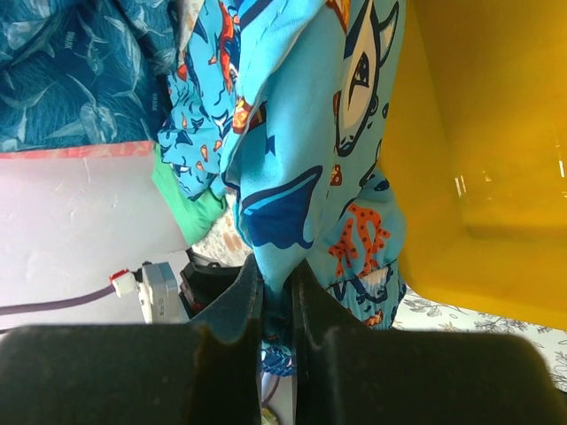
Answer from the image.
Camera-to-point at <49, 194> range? 0.719 m.
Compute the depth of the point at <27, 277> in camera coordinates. 0.708 m.
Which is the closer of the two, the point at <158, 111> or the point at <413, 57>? The point at <413, 57>.
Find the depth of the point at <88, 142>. 0.484 m.
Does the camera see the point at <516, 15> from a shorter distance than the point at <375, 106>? No.
